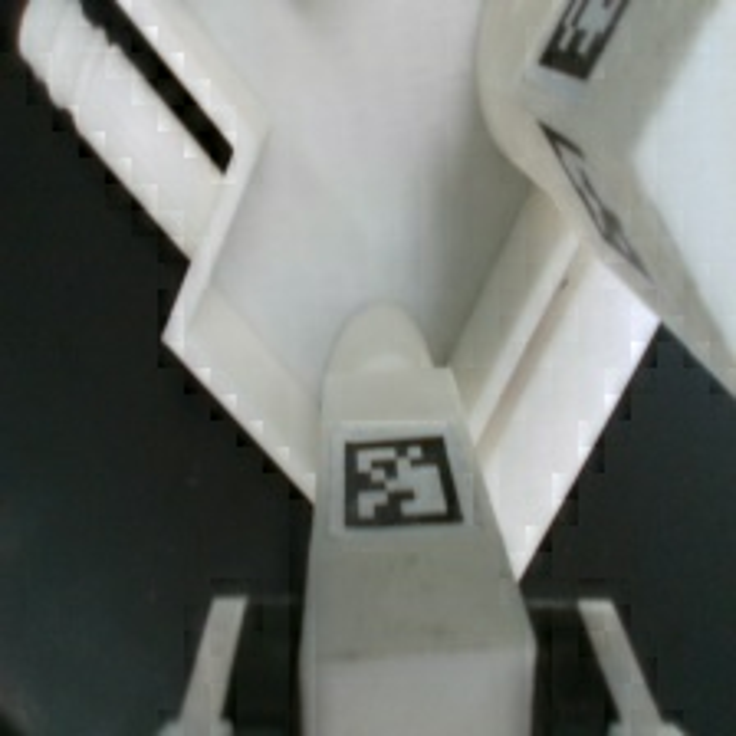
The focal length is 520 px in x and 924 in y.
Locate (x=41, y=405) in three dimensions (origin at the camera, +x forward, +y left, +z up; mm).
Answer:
(151, 96, -7)

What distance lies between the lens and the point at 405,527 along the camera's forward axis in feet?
0.251

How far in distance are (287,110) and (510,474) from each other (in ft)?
0.260

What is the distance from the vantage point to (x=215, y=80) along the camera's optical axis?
0.376 feet

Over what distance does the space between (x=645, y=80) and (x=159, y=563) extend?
153 millimetres

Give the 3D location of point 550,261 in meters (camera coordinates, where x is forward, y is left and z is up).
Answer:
(0.123, -0.042, 0.013)

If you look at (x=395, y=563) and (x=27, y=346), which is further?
(x=27, y=346)

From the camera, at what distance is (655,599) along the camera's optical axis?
0.593 ft

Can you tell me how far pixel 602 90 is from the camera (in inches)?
2.77

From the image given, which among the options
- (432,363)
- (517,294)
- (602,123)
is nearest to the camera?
(602,123)

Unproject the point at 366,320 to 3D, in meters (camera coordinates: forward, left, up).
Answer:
(0.144, 0.002, 0.007)

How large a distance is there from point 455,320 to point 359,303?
0.028 m

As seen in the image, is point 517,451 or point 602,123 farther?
point 517,451

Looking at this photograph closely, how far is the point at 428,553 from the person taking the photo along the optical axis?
0.240 feet

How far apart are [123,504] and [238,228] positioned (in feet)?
0.204

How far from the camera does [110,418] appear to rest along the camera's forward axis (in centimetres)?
15.3

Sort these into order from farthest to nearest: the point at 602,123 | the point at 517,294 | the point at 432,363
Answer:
the point at 432,363, the point at 517,294, the point at 602,123

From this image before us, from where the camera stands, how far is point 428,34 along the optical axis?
13.6 cm

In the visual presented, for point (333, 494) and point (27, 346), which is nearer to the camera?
point (333, 494)

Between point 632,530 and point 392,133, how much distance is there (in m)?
0.111

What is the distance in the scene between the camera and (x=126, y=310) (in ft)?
0.483

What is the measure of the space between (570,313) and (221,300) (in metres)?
0.091

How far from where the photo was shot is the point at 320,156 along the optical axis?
0.140 metres
